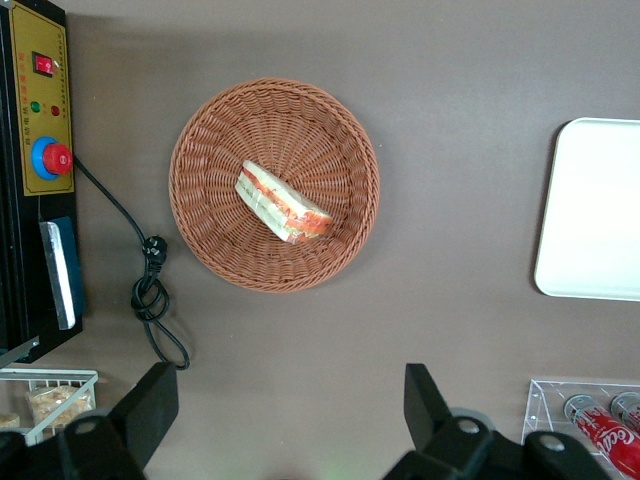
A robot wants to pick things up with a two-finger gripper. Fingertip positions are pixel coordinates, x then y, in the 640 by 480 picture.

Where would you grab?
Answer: [[134, 273], [171, 280]]

